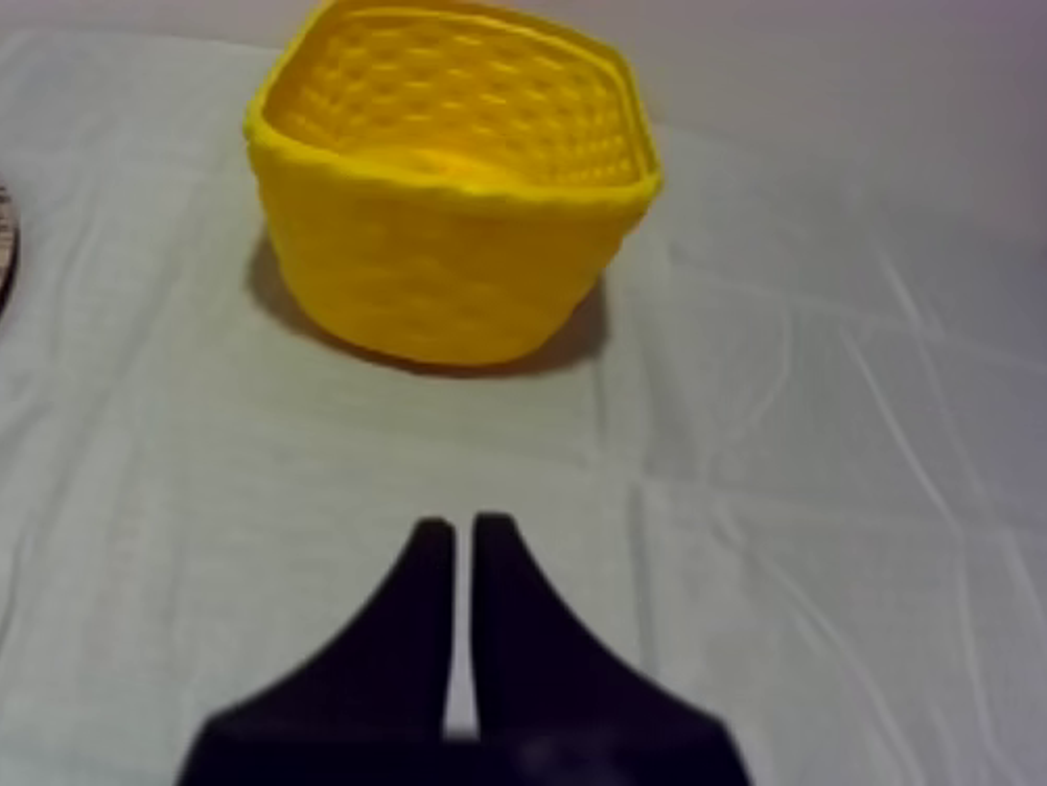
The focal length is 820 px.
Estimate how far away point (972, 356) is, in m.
0.510
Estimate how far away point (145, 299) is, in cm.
36.8
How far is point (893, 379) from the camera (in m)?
0.464
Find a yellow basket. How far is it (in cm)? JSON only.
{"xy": [450, 143], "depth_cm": 50.2}
